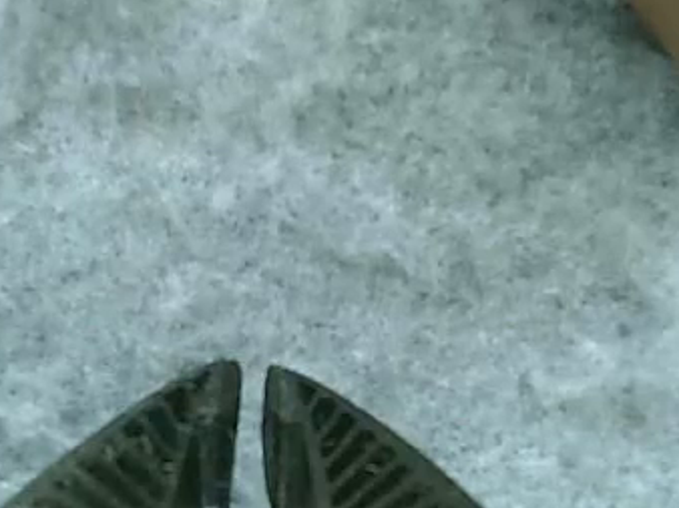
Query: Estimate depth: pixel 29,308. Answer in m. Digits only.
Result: 0.139
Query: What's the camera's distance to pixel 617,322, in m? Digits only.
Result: 0.139
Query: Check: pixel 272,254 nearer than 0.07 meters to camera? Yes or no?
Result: no
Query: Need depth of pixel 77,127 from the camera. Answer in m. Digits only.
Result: 0.142
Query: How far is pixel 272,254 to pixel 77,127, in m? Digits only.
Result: 0.037
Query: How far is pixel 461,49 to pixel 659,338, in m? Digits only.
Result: 0.054
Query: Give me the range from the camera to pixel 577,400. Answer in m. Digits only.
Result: 0.137
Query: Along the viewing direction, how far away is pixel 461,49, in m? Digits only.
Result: 0.143
